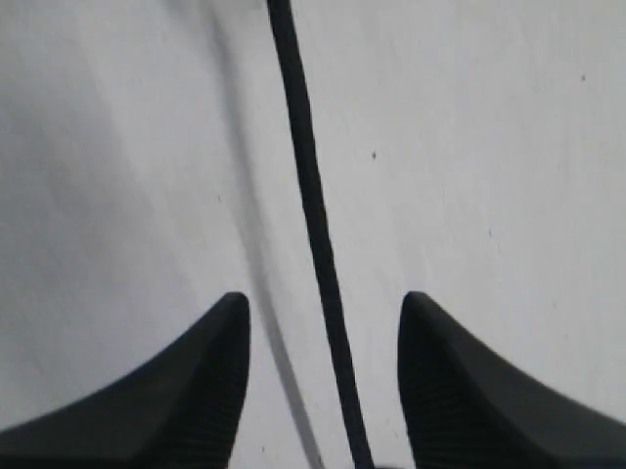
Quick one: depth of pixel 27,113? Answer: Roughly 158 mm from the viewpoint.
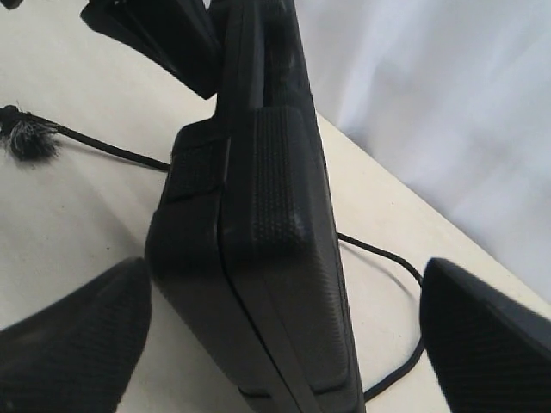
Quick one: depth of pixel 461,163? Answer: Roughly 546 mm from the viewpoint.
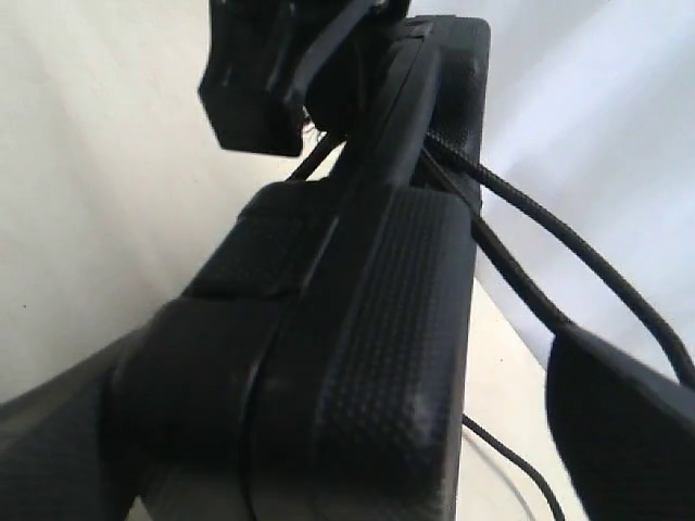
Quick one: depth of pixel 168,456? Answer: Roughly 74 mm from the viewpoint.
